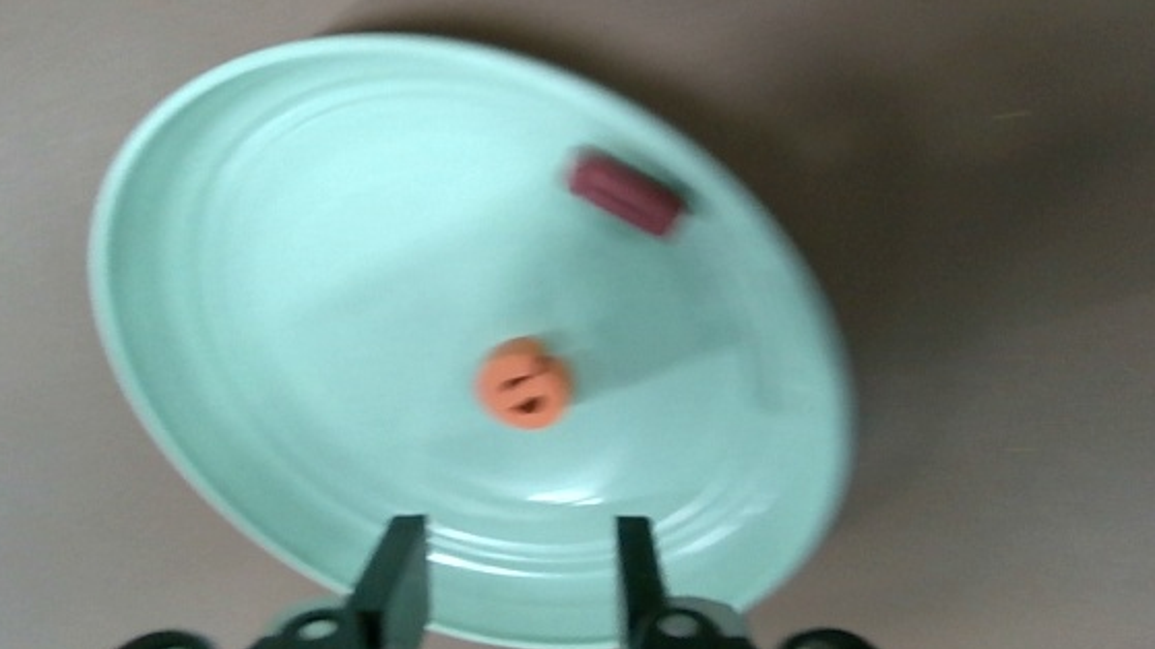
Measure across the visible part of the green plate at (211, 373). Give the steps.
True size ≈ 18.8 cm
Opposite edges: (99, 196), (843, 485)
Size in pixels = √((843 - 99)² + (485 - 196)²) = 798 px
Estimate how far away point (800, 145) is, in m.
0.172
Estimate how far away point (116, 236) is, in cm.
19.9
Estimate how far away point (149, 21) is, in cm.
19.3
